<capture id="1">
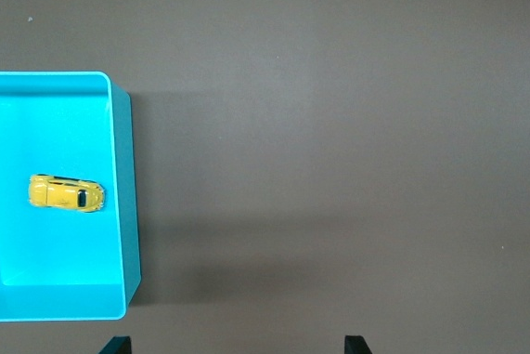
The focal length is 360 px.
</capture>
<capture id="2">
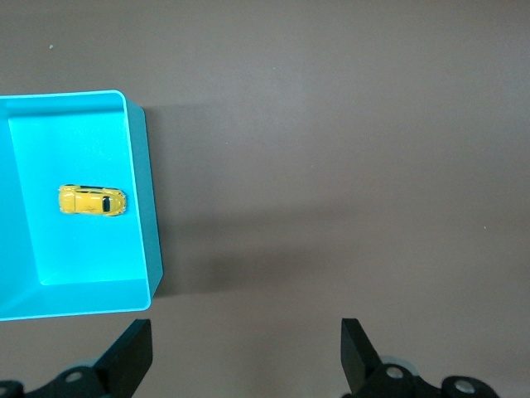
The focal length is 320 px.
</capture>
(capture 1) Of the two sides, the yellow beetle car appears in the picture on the left.
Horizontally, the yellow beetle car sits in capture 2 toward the left.
